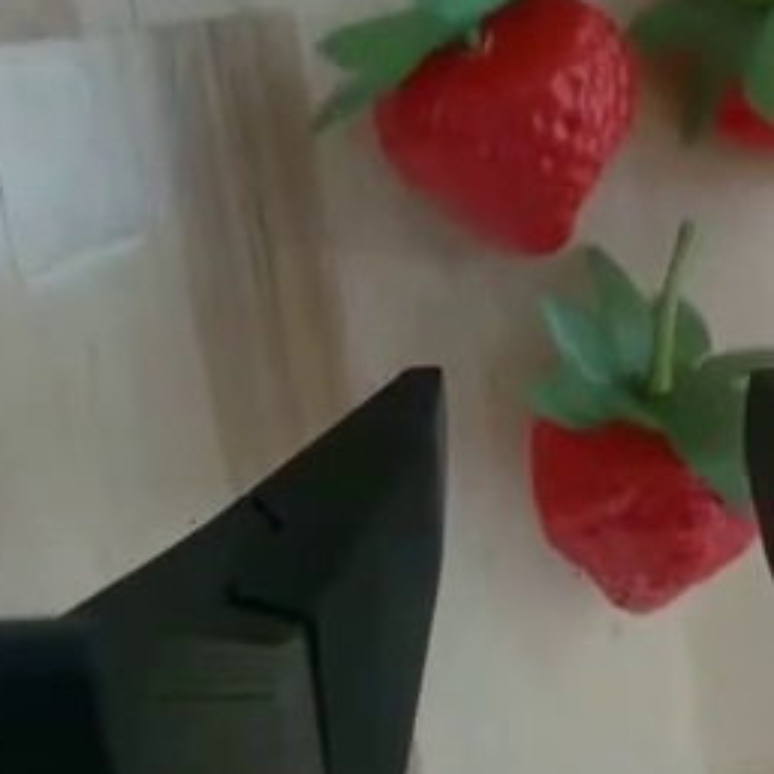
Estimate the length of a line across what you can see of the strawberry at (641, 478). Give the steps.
Physical span ≈ 5.3 cm
Edge pixels: (624, 608), (674, 241)
Apparent span = √((674 − 624)² + (608 − 241)²) = 370 px
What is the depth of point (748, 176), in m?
0.15
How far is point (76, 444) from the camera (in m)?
0.13
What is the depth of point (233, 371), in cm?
13.3
